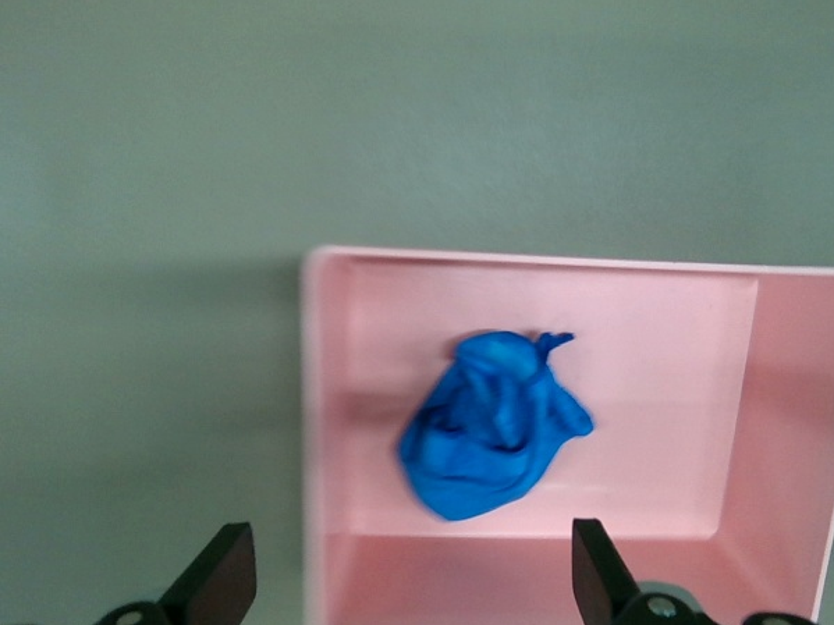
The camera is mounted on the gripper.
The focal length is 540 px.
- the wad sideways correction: 1.6 inches right
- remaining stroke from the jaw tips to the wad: 8.0 inches
